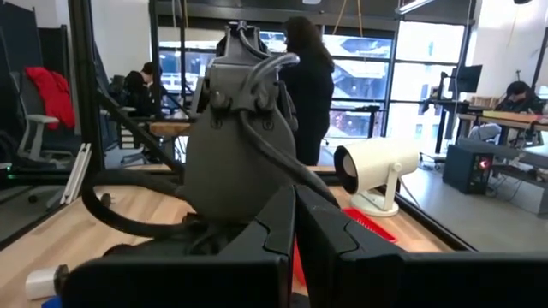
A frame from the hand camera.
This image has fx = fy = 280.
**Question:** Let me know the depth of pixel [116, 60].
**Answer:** 3.31m

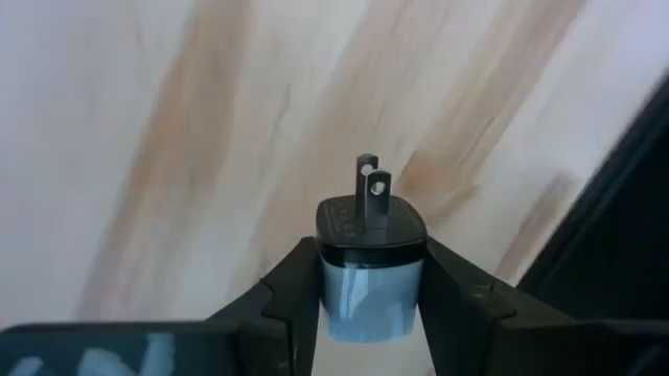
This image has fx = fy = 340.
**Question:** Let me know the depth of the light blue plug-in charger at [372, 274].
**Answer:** 0.08m

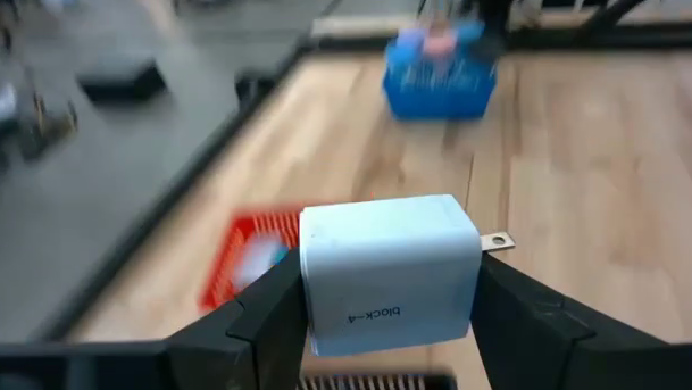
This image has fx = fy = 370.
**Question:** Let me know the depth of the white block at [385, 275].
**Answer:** 0.09m

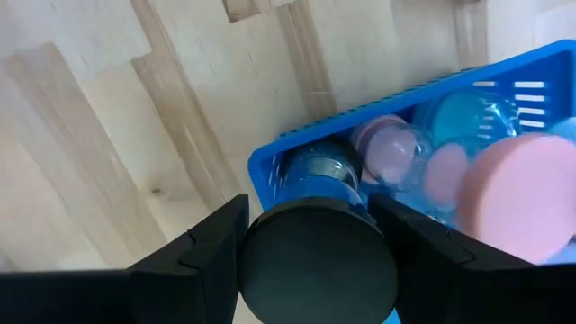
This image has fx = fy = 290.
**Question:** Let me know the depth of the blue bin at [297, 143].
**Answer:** 0.12m

